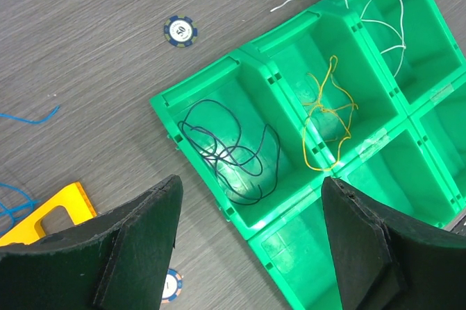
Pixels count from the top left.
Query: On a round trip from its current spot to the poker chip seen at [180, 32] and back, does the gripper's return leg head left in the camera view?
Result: no
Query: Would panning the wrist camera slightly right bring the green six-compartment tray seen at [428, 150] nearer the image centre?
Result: yes
